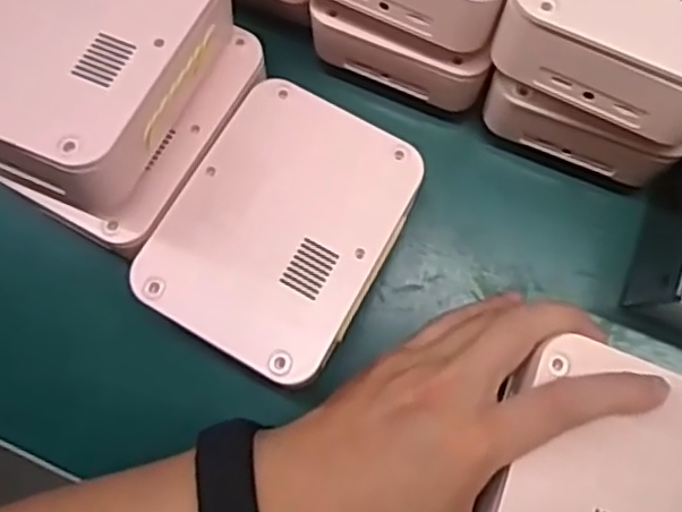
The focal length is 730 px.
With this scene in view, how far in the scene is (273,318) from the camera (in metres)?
0.342

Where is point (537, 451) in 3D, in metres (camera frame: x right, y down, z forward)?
(0.082, 0.078, 0.323)

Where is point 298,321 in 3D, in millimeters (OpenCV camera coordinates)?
(-19, 27, 341)

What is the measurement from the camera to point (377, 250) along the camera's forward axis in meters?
0.349

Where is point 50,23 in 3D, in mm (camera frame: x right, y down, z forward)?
(-128, -103, 313)

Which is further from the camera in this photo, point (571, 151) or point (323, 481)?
point (571, 151)

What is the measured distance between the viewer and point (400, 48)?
1.156 ft

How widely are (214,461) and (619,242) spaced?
9.17 inches

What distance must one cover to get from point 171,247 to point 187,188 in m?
0.029

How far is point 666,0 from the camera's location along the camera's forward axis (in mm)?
284

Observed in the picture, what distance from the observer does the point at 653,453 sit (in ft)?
1.067

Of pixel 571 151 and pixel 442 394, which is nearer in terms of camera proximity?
pixel 442 394

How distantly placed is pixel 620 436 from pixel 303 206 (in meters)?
0.169

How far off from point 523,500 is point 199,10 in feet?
0.822

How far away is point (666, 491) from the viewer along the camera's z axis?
0.324 metres

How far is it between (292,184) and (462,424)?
132mm

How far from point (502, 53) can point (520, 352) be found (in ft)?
0.434

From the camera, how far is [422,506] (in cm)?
31.7

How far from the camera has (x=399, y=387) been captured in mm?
331

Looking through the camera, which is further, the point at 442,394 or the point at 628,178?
the point at 628,178

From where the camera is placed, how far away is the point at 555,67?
301mm
